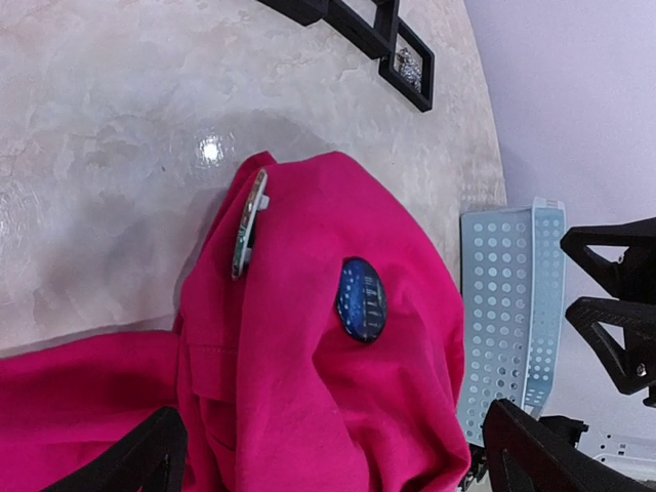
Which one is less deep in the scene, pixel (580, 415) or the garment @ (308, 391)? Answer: The garment @ (308, 391)
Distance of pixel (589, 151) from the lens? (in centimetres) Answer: 42.2 cm
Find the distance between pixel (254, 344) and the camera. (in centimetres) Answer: 11.0 cm
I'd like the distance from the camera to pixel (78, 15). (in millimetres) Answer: 113 mm
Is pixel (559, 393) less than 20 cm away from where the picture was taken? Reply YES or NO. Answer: NO
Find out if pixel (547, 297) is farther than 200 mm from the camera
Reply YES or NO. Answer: YES
